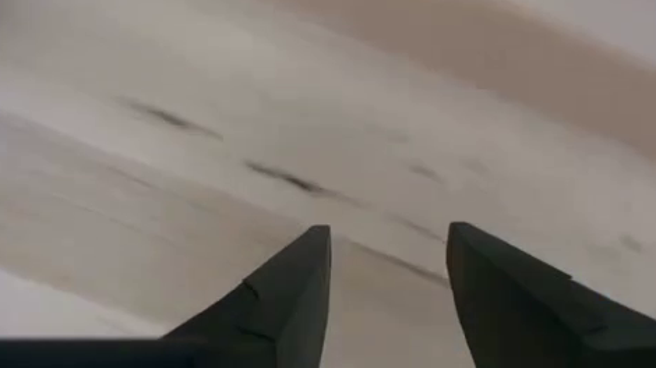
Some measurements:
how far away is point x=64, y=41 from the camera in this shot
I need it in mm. 132
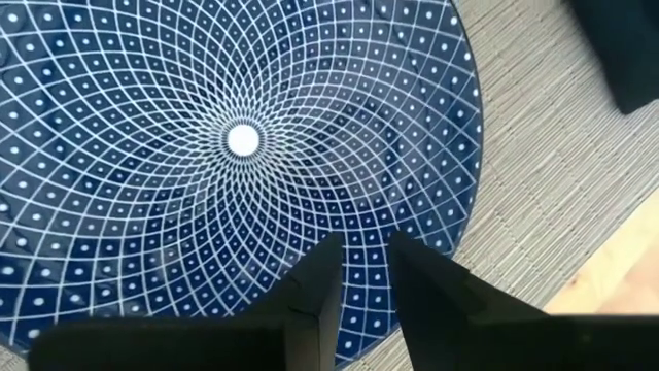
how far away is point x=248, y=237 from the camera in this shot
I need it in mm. 145
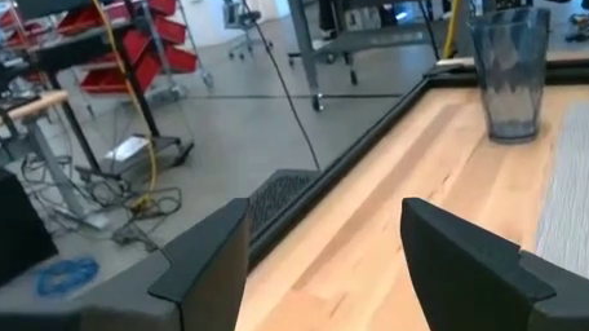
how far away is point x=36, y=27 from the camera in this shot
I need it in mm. 2553
